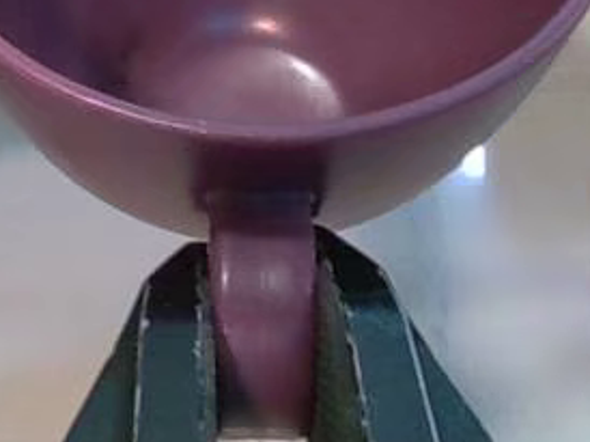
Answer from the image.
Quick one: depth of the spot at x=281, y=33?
0.168 m
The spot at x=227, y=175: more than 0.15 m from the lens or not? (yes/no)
no
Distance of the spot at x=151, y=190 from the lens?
0.100 m
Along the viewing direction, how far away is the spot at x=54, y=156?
0.105 m
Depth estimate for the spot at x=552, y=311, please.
0.890 m
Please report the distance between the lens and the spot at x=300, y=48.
0.167 m
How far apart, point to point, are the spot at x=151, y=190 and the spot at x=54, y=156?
0.015 m
